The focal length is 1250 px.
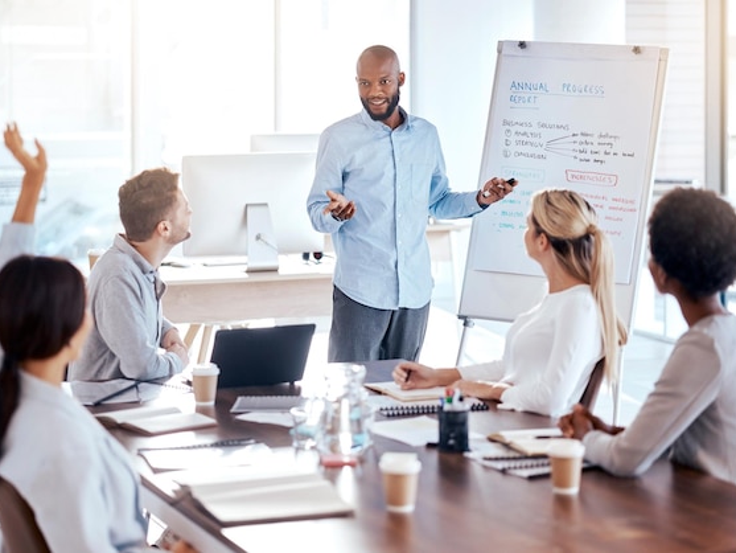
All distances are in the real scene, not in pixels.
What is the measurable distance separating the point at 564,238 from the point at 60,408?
59.7 inches

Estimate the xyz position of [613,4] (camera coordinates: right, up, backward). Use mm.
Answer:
(1566, 1730, -7976)

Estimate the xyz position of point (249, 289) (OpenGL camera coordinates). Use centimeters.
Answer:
(-49, -5, -514)

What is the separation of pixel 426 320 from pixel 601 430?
6.48 feet

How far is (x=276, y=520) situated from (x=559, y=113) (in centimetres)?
310

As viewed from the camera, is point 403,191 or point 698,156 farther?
point 698,156

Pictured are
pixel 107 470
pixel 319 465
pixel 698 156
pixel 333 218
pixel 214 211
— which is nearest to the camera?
pixel 107 470

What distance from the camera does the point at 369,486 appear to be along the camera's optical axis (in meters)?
2.34

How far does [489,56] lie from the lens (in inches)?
368

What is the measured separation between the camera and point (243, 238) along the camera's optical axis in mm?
5120

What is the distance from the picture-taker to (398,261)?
439 centimetres

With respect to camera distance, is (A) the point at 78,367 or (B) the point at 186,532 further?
(A) the point at 78,367

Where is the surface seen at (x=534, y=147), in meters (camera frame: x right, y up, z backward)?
(0.65, 0.51, -4.91)

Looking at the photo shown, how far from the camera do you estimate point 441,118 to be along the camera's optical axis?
9392 millimetres

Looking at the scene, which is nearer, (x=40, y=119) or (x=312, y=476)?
(x=312, y=476)

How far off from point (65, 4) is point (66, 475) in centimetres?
743

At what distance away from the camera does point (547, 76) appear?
492 cm

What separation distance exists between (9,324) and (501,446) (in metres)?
1.07

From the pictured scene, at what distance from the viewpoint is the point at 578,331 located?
2.99 meters

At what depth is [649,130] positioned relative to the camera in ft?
15.6

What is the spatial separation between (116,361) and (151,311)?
0.58 ft

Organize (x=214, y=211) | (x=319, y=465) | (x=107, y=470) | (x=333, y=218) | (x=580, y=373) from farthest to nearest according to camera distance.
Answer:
(x=214, y=211) > (x=333, y=218) > (x=580, y=373) > (x=319, y=465) > (x=107, y=470)

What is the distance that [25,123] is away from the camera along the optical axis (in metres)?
8.92
